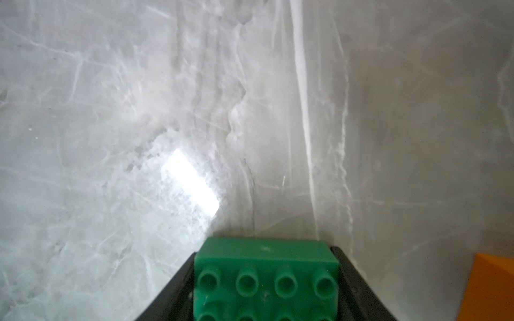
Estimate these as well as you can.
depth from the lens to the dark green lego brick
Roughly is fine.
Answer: 8 centimetres
